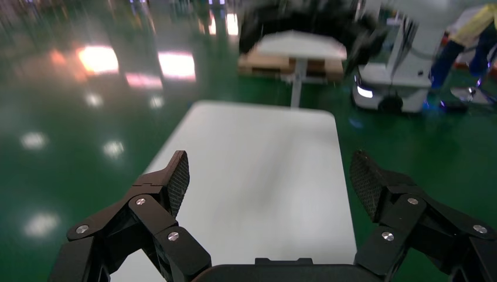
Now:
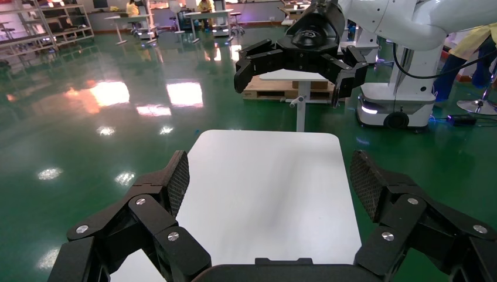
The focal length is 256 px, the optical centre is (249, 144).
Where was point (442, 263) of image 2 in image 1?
on the gripper
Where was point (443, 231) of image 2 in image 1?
on the gripper
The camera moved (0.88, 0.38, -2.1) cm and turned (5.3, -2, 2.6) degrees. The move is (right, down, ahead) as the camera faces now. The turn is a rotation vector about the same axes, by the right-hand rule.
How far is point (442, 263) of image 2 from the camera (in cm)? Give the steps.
In image 1: it moves with the camera, so can't triangulate
Estimated depth ≈ 10.0 cm
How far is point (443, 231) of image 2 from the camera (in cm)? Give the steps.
In image 1: it moves with the camera, so can't triangulate
Estimated depth ≈ 9.6 cm
